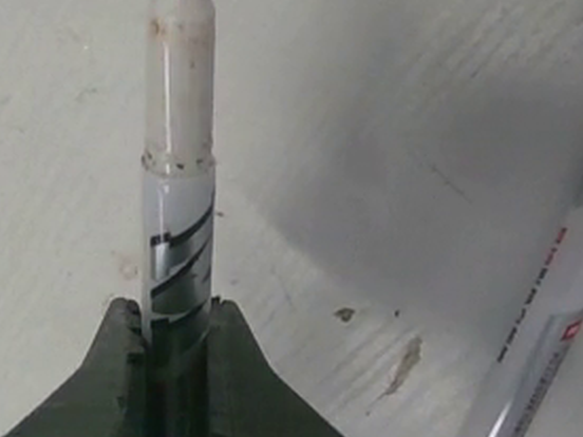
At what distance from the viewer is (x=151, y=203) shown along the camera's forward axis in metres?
0.107

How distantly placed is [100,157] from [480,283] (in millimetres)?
90

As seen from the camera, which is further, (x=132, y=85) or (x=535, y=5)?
(x=132, y=85)

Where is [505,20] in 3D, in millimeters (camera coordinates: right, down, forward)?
(39, -36, 156)

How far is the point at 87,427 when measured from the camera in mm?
85

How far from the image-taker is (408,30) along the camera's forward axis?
162mm

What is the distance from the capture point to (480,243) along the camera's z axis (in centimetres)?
16.7

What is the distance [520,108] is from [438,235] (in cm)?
2.9

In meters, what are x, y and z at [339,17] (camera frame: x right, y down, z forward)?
(0.009, -0.040, 0.166)

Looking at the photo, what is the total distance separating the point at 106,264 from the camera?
0.198 metres

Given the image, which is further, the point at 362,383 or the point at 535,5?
the point at 362,383

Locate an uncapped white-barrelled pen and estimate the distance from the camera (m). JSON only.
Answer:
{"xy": [182, 131], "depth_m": 0.102}

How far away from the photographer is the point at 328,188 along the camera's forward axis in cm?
17.5

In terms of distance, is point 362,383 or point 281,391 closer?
point 281,391

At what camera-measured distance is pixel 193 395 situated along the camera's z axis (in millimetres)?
117

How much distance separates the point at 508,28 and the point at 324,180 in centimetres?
4.6

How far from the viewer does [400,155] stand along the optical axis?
0.168m

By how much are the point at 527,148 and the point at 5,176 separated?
4.89 inches
